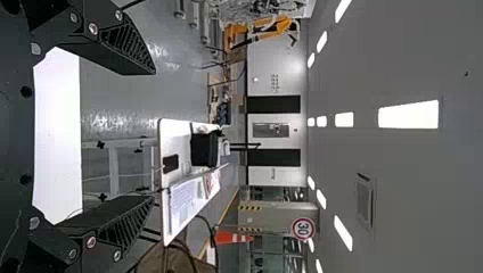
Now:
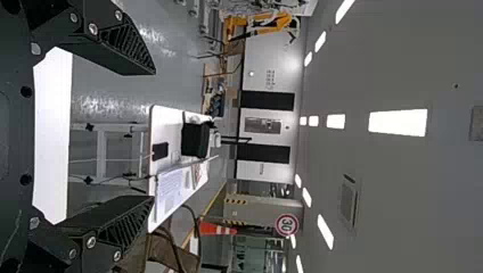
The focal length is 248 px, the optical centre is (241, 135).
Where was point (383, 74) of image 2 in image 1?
[388, 69]
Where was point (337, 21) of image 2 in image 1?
[337, 19]
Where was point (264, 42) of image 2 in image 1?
[266, 47]
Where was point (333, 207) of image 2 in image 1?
[349, 207]
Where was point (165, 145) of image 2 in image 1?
[175, 157]
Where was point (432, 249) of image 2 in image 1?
[458, 245]
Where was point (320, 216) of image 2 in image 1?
[337, 217]
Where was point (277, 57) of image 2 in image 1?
[280, 61]
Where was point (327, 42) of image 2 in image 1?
[328, 42]
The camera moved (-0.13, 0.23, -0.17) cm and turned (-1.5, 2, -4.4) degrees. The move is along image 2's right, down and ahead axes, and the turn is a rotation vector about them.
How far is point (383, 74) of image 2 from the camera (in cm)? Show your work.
Same point in image 1: (388, 69)
Lens distortion: small
Without the rotation = (388, 69) rotated by (1.5, -2, 4.4) degrees = (382, 74)
Parallax in x = 382 - 383 = -1 px, too small to triangulate
Estimated depth ≈ 327.5 cm
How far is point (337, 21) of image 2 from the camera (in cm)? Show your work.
Same point in image 1: (337, 19)
Lens distortion: small
Without the rotation = (337, 19) rotated by (1.5, -2, 4.4) degrees = (337, 20)
Parallax in y = 20 - 21 = -1 px, too small to triangulate
Estimated depth ≈ 561.7 cm
